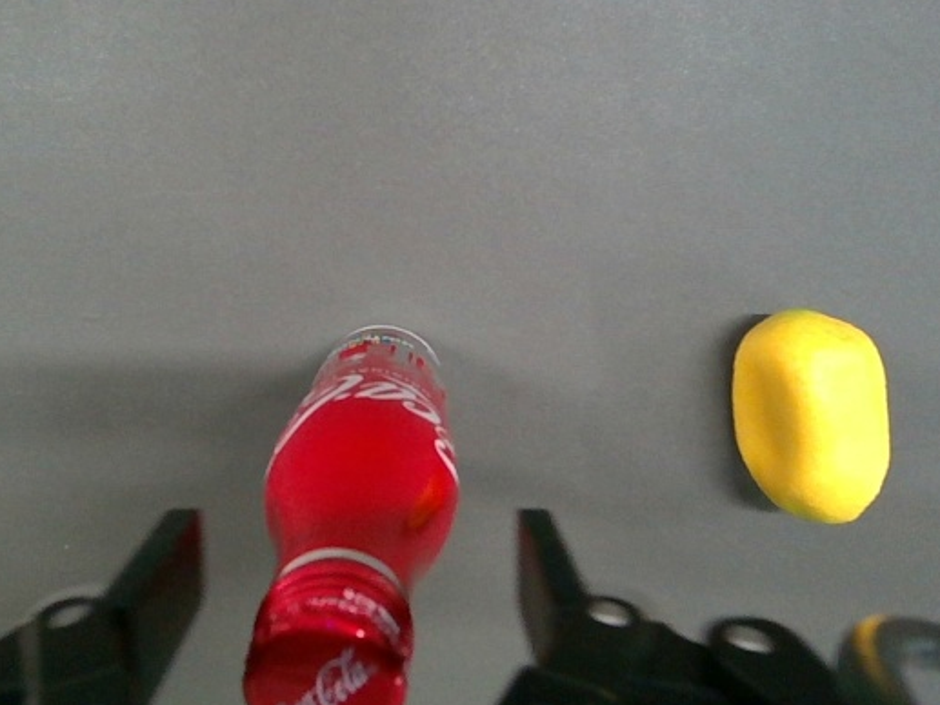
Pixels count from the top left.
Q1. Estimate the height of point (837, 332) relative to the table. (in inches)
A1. 1.2 in

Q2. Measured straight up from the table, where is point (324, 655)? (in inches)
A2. 7.2 in

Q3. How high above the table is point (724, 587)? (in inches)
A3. 0.0 in

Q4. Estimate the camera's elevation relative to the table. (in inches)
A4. 11.1 in

